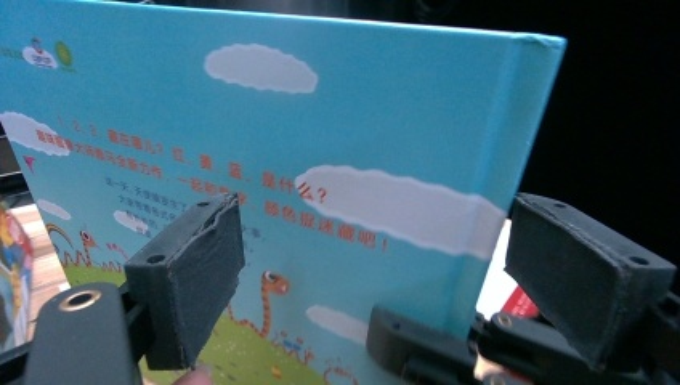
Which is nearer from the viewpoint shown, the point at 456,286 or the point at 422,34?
the point at 422,34

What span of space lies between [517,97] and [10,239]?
1.475ft

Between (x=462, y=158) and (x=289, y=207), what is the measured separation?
66 mm

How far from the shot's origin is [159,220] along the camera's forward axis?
173 millimetres

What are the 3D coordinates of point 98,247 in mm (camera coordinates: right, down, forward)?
(-148, 33, 211)

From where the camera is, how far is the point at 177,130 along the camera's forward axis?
0.144 m

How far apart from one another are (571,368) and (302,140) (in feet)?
0.420

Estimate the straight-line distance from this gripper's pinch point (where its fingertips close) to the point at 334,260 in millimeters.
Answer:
30

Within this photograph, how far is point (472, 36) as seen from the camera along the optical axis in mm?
86

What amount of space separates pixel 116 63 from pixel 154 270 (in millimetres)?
120

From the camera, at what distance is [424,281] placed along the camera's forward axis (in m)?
0.121

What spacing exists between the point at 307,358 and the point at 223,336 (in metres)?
0.053

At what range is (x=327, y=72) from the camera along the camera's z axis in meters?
0.107

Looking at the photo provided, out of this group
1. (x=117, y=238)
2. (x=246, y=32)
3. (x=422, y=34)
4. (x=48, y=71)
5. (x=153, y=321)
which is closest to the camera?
(x=153, y=321)

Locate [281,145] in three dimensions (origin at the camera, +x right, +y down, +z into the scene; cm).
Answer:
(-2.1, -1.7, 12.4)

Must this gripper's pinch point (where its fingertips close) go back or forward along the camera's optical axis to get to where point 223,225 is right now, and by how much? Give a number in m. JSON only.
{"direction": "back", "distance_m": 0.027}

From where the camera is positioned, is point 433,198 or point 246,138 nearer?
point 433,198

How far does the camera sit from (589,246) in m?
0.071

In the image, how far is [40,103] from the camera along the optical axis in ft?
0.581

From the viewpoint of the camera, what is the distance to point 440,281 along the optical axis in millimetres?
118

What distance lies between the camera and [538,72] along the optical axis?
8.5 centimetres

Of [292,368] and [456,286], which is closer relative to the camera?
[456,286]

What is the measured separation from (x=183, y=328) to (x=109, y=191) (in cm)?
14.7

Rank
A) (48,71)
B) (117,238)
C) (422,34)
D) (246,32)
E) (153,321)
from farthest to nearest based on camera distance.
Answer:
(117,238), (48,71), (246,32), (422,34), (153,321)

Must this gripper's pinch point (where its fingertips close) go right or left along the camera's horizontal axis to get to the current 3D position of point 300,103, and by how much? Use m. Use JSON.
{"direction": "left", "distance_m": 0.023}

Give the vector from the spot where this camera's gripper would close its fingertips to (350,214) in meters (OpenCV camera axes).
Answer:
(-0.006, 0.000, 0.009)

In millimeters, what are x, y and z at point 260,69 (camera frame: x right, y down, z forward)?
(-27, -41, 116)
